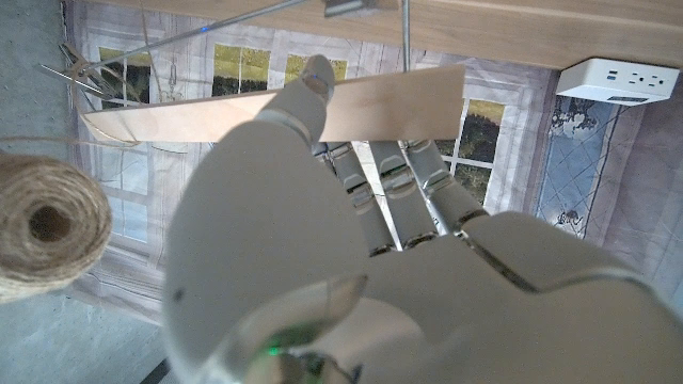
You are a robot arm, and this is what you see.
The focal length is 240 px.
more distant: point x=91, y=362 or point x=66, y=292 ... point x=91, y=362
more distant: point x=519, y=102 or point x=218, y=82 ... point x=218, y=82
range to point x=584, y=211 (centimetres) ... 52
point x=581, y=157 camera range (centimetres) ... 51
spatial distance point x=91, y=362 to point x=218, y=82 (centimetres) ... 121
depth at point x=519, y=68 (centimetres) ... 51
point x=66, y=292 → point x=519, y=68 length (centimetres) ... 147
